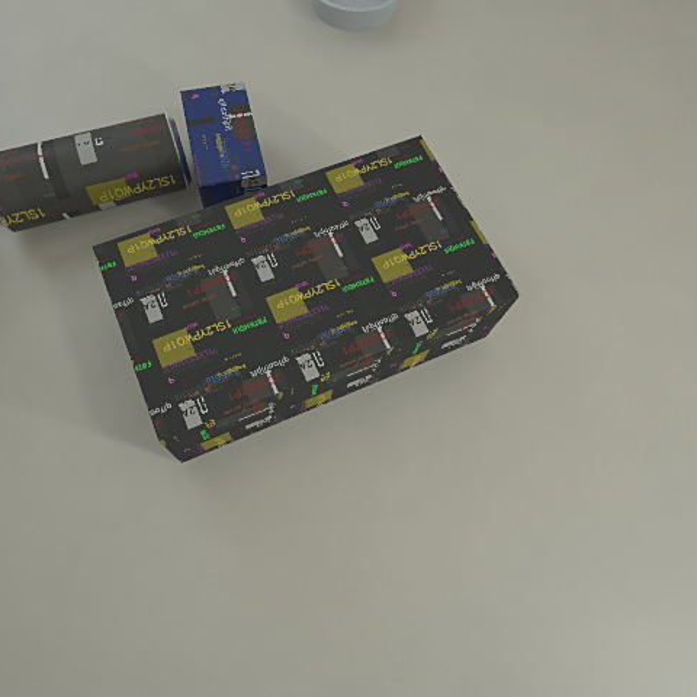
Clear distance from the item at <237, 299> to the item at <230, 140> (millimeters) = 18
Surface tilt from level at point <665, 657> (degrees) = 0
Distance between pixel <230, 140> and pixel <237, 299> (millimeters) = 128
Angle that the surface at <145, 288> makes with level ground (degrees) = 0
